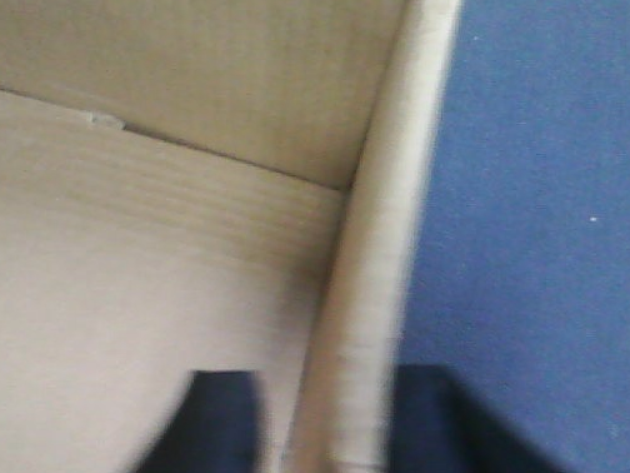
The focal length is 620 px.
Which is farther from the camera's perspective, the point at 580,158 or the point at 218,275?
the point at 580,158

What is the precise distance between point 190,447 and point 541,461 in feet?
0.151

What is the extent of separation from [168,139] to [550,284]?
0.725ft

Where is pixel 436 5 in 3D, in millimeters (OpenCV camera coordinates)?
(24, -46, 126)

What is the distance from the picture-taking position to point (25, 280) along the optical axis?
0.287 m

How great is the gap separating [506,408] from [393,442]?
261 millimetres

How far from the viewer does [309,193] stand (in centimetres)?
30.7

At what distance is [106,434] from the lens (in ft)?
0.839

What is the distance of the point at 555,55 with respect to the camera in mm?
397

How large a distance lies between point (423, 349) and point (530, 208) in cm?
10.6

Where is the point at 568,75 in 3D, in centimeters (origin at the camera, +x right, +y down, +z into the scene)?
(15.8, -10.1, 39.3)

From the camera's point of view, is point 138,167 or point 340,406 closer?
point 340,406

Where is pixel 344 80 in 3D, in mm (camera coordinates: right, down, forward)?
(10, -53, 211)

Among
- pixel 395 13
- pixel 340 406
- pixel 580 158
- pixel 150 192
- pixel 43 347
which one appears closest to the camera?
pixel 340 406

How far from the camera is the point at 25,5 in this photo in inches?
9.34

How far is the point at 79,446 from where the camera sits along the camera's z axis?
253 mm

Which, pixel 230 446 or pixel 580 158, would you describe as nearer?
pixel 230 446

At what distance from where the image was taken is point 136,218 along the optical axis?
299 millimetres

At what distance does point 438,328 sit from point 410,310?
0.017 metres

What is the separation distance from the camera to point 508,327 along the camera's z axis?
0.338 m

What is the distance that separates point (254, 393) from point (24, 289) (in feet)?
0.741

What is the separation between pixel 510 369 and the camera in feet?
1.084

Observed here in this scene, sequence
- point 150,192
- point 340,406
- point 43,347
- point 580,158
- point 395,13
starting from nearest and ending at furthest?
point 340,406 → point 395,13 → point 43,347 → point 150,192 → point 580,158
